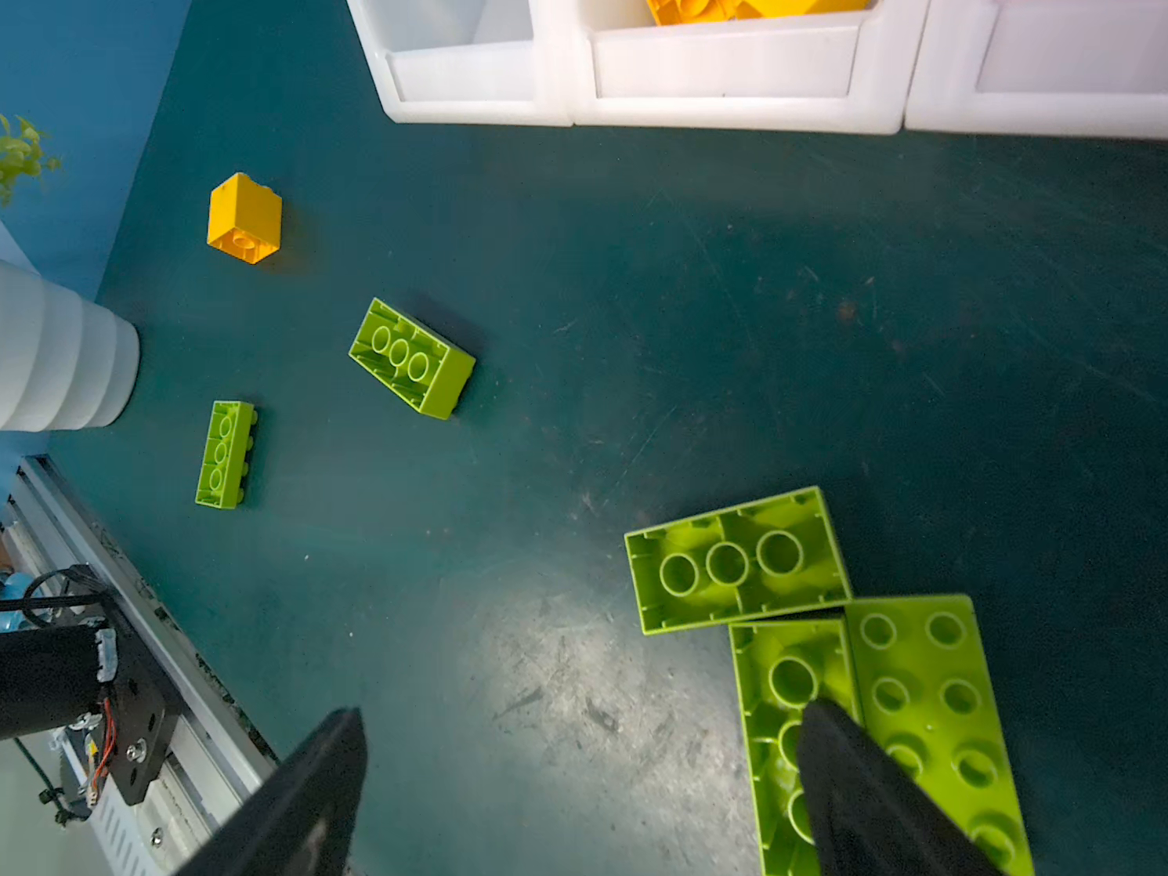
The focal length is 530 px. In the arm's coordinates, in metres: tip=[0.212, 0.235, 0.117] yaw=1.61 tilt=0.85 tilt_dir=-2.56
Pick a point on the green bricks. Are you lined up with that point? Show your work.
Green bricks: at (732, 562)
Spot straight below the gripper: (708, 650)
Gap right in the image ≈ 0.015 m
Gap up in the image ≈ 0.028 m
Image right, in the arm's axes = (cos(yaw), sin(yaw)) = (cos(1.61), sin(1.61)) = (-0.039, 0.999)
Image up, in the arm's axes = (-sin(yaw), cos(yaw)) = (-0.999, -0.039)
Move = gap right · image right + gap up · image up = 0.015 · (-0.039, 0.999) + 0.028 · (-0.999, -0.039) = (-0.029, 0.014) m
Goal = tip + move = (0.212, 0.235) + (-0.029, 0.014) = (0.183, 0.249) m
Length of the move = √((-0.029)² + 0.014²) = 0.032 m
Lined up (within 0.02 m)? 0.032 ≥ 0.02, so no
